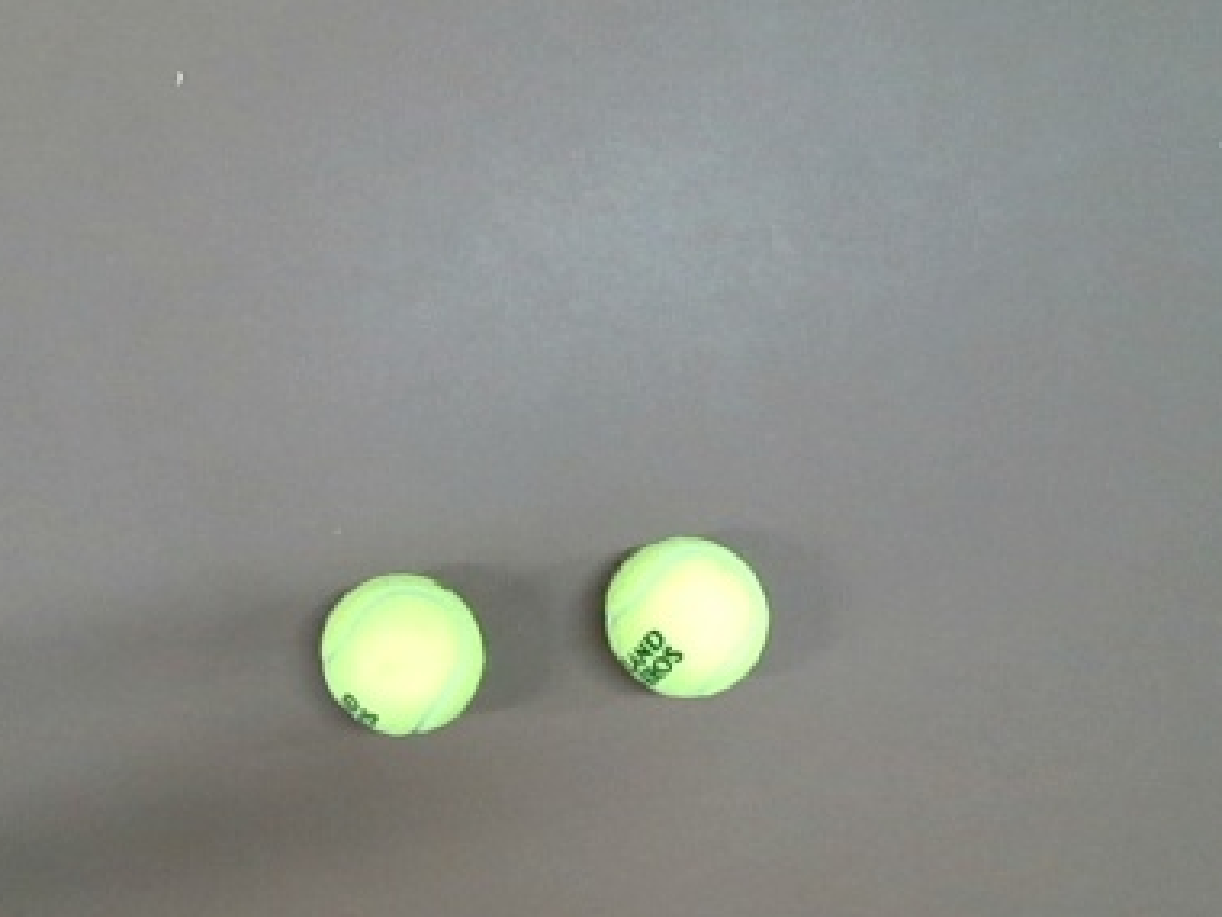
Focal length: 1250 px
Input: Quick check: width of the yellow-green tennis ball at [400, 645]? Roughly is fine.
Output: 0.07 meters
